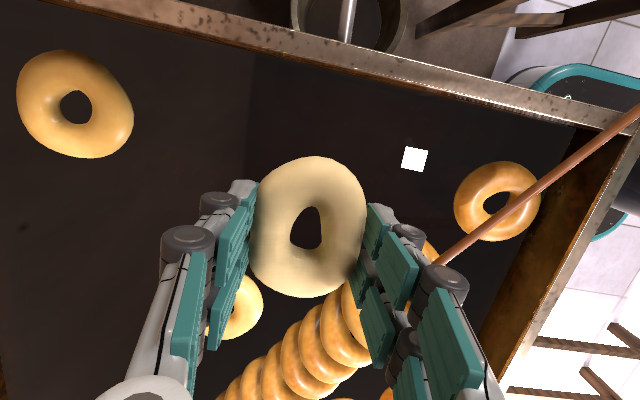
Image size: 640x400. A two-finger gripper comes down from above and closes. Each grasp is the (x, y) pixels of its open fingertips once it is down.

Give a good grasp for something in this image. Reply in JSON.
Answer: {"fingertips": [[55, 41], [97, 164]]}

